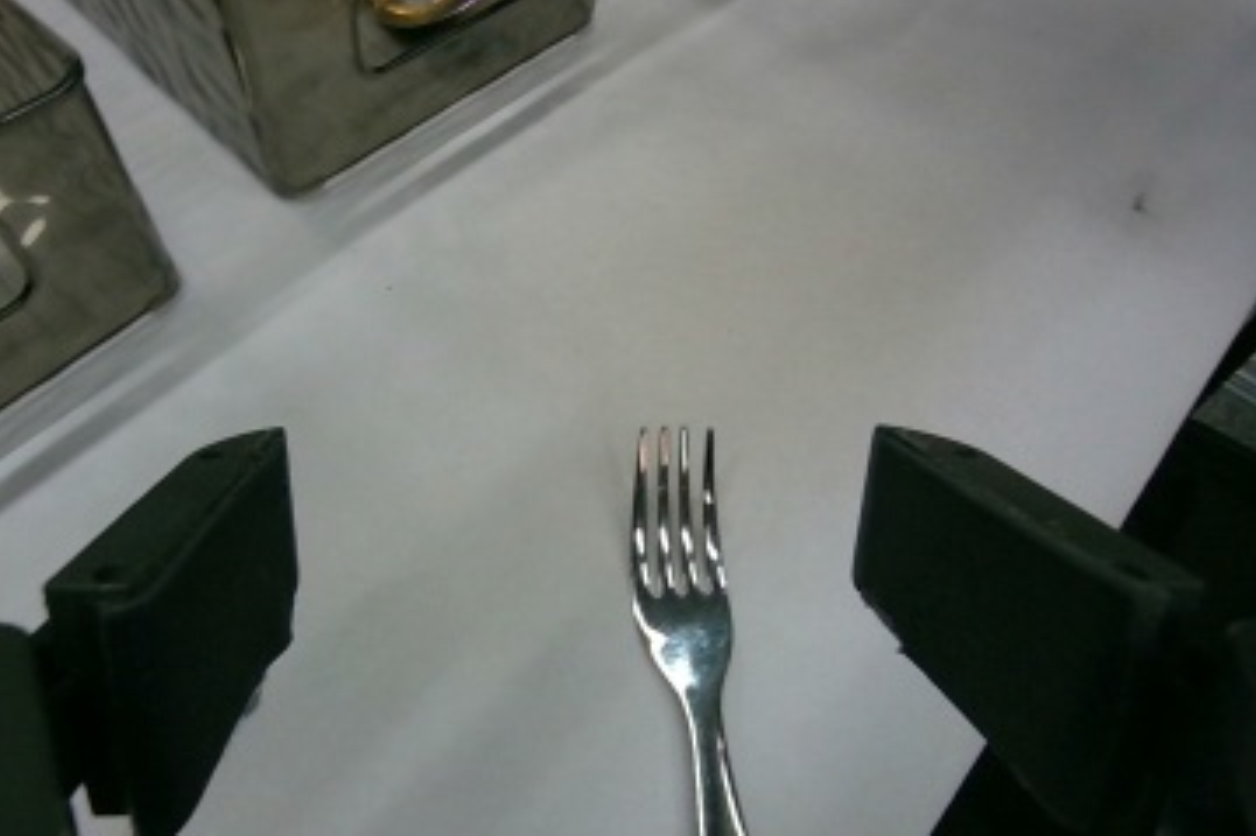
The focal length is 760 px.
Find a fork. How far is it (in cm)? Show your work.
Location: (680, 610)
Edge pixels: (644, 636), (734, 626)
Apparent size = sqrt((734 - 644)**2 + (636 - 626)**2) = 91 px
Physical size ~ 2.3 cm
Depth = focal length * physical size / apparent size = 760 * 2.3 / 91 = 19.2 cm
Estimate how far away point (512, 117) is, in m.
0.273
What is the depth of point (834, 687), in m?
0.186
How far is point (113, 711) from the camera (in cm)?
6.4
